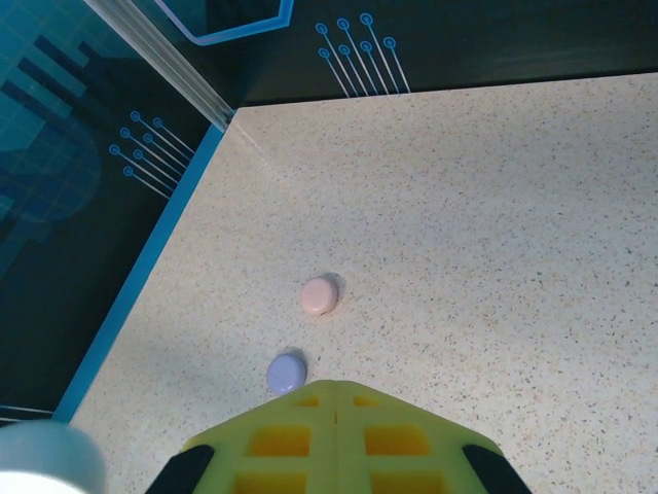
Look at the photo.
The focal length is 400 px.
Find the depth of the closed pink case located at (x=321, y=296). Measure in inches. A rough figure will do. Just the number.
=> 19
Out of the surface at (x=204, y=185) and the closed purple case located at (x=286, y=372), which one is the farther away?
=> surface at (x=204, y=185)
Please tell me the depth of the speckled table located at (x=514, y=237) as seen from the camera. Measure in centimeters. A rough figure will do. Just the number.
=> 43
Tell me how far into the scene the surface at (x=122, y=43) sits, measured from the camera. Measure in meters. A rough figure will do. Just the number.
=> 0.69
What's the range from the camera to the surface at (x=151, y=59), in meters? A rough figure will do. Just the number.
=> 0.72
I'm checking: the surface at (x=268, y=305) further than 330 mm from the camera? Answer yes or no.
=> Yes
